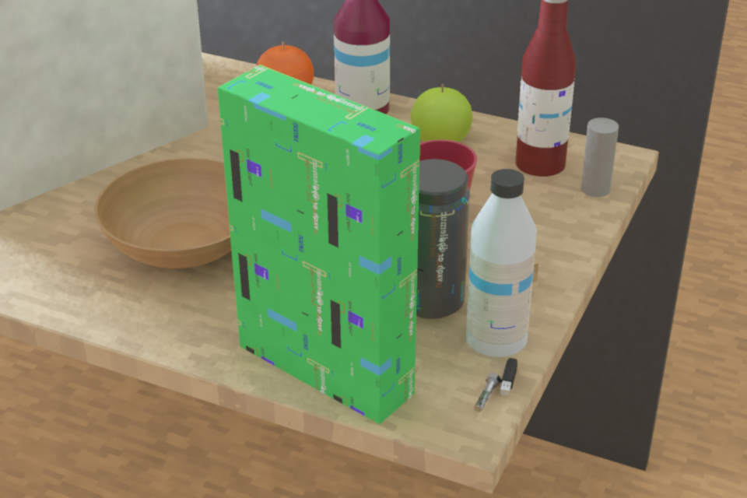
Now find how far the box at 323,237 is from the spot at pixel 355,342. [metres] A rough figure will do.
Answer: 0.1
Would the bottle at 501,269 be more than 0.7 meters from the camera in this shot? Answer yes or no.
Answer: yes
For this image, determine the depth of the box at 323,237. [metres] A rough figure will do.
Answer: 1.1
What is the distance between the camera and the bowl at 168,212 in metres? A rough figure will do.
Answer: 1.4
the bolt at 490,384 further than 3 meters from cam
Answer yes or no.
Answer: no
